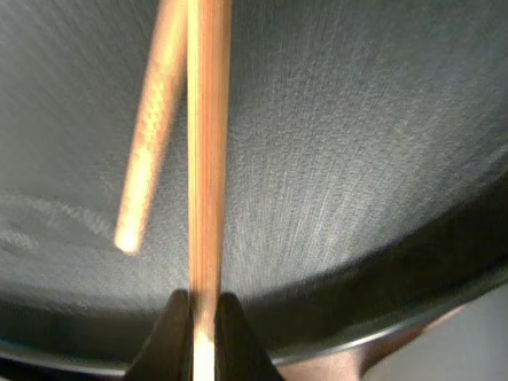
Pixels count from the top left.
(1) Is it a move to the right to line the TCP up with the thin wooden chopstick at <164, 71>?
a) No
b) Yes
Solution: a
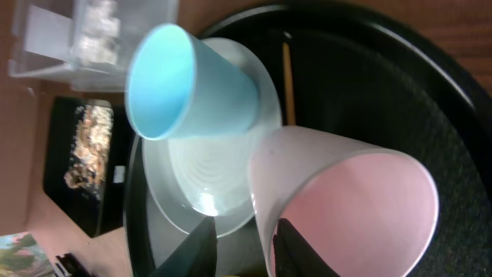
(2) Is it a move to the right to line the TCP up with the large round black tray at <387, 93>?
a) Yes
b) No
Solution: a
